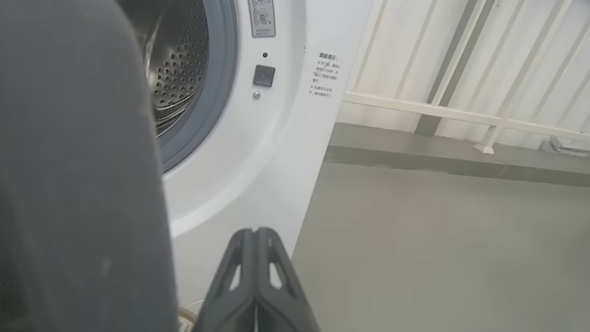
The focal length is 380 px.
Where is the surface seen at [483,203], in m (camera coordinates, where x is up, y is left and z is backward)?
(-0.132, -0.657, -1.364)

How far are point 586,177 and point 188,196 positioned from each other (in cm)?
195.3

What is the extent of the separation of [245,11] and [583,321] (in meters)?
1.046

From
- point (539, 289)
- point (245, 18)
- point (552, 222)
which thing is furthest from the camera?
point (552, 222)

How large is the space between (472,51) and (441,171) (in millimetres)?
462

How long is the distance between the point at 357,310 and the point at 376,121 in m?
0.983

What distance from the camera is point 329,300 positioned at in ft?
2.482

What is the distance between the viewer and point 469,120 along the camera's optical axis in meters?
1.552

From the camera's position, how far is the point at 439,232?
1109mm

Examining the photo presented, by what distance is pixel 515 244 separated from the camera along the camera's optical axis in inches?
45.79

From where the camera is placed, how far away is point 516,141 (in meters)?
1.729

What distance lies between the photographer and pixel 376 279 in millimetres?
854

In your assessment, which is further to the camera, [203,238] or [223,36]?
[203,238]

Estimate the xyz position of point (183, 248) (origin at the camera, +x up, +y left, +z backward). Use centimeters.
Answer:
(-10.3, 13.7, -45.9)

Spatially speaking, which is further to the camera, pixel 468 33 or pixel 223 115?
pixel 468 33

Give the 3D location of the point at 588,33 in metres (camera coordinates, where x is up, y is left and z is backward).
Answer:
(0.487, -1.076, -1.441)

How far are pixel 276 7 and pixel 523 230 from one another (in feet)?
3.976

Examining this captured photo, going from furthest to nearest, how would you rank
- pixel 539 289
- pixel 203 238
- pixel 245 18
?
pixel 539 289 → pixel 203 238 → pixel 245 18

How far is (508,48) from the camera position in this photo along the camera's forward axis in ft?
4.696

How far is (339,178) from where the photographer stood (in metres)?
1.262

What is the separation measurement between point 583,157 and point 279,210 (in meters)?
2.006

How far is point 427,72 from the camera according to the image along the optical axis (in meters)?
1.468

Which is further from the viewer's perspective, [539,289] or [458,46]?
[458,46]
